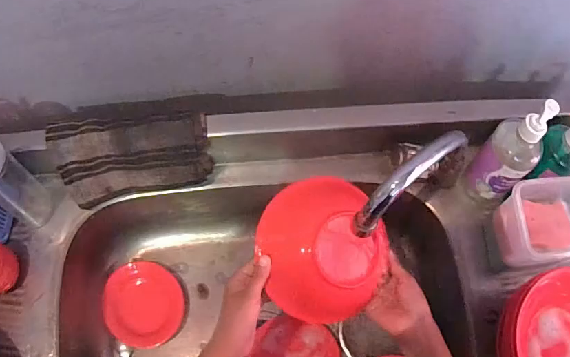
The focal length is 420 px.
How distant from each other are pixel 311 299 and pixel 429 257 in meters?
0.30

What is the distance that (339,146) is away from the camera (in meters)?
0.56

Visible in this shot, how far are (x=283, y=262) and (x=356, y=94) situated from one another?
0.33 meters

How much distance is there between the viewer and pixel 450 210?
22.75 inches

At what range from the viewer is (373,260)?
0.46m

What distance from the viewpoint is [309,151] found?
1.866ft

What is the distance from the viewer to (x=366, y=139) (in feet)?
1.77

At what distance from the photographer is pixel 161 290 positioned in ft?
2.13

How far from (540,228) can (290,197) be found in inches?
13.38

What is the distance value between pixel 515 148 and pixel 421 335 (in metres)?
0.27

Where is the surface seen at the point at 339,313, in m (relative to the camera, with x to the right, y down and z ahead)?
(0.061, 0.157, 0.473)

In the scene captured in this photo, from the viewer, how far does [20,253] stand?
1.738 ft

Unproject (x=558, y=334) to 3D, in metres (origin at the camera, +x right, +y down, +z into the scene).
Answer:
(0.348, 0.212, 0.440)

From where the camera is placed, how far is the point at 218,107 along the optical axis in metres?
0.64

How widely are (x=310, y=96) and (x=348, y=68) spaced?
8.6cm

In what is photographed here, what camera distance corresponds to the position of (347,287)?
0.46 meters

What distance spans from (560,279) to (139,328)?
0.62m

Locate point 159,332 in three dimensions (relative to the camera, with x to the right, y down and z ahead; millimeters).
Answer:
(-207, 252, 638)
